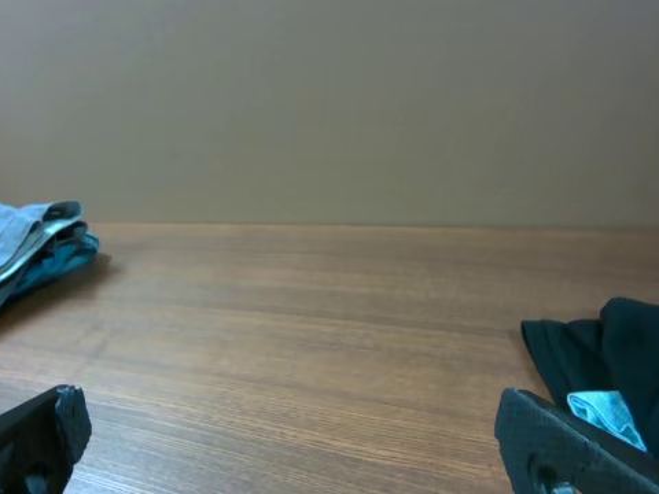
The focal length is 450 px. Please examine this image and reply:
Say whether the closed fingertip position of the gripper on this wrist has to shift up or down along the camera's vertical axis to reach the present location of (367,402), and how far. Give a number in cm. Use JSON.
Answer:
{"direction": "down", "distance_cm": 8.4}

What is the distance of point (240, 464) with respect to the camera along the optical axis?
30.0 cm

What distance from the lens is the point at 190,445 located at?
318 millimetres

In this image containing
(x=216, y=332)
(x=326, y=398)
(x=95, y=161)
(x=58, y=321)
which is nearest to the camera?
(x=326, y=398)

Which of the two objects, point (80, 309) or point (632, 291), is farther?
point (80, 309)

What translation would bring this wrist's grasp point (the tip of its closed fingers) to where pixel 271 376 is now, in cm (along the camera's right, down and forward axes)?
(-4.2, 7.6, 28.3)

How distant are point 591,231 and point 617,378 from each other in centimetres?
29.5

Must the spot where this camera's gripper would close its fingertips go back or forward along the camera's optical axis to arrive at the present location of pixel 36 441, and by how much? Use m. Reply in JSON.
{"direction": "back", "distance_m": 0.021}

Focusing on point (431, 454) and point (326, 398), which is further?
point (326, 398)

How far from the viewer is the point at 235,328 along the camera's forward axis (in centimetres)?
44.5

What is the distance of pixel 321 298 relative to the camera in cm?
48.2

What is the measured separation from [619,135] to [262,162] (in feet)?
1.430

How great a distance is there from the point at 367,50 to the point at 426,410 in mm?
413

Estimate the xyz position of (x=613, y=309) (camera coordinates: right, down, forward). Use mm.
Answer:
(231, 51, 382)

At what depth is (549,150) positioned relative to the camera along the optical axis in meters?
0.542

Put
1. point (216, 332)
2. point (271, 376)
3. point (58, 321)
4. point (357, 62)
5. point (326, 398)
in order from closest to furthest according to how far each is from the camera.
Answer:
1. point (326, 398)
2. point (271, 376)
3. point (216, 332)
4. point (58, 321)
5. point (357, 62)

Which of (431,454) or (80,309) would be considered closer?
(431,454)

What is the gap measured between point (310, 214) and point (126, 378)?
0.356m

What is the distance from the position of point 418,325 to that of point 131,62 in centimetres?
54.2

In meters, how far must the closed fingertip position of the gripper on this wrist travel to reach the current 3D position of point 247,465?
0.240

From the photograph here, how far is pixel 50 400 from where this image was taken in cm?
7.9

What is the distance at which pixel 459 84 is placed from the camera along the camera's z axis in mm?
532

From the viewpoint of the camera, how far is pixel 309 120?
1.958ft

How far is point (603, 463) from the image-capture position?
6.9cm

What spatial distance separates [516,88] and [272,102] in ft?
0.981

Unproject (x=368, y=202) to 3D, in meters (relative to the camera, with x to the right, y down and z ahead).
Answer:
(0.053, -0.062, 0.630)

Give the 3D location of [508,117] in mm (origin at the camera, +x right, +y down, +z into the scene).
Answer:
(207, -151, 535)
